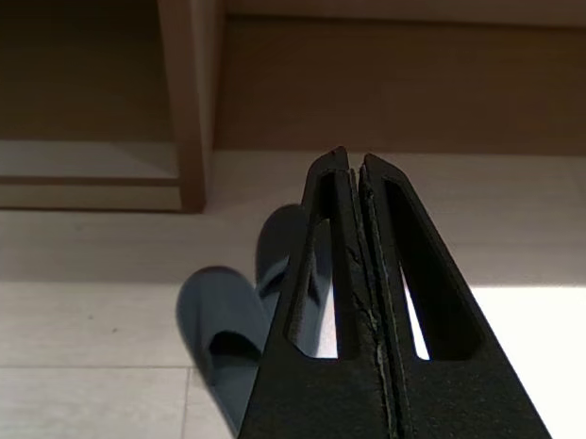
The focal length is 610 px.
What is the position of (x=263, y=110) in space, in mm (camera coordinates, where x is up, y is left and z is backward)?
(197, 54, -1083)

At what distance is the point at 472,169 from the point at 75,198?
0.636 m

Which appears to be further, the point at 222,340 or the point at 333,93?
the point at 333,93

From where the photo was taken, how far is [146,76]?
100.2 cm

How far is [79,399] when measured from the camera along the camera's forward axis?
753 millimetres

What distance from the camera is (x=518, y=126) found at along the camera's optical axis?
108.9 centimetres

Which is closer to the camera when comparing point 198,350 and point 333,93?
point 198,350

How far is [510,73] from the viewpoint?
1.179 meters

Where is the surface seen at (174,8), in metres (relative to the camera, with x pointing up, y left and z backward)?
(0.235, 0.133, -0.667)

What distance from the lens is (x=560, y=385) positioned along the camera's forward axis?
0.787 metres

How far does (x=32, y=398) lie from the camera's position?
75.3cm

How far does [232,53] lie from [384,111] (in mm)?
322

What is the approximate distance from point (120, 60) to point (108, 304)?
0.432 metres

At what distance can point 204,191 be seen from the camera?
0.899 m

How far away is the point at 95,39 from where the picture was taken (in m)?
1.059

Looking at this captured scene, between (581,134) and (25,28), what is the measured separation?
1015 millimetres

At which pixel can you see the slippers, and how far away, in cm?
[231,324], 74.2 cm
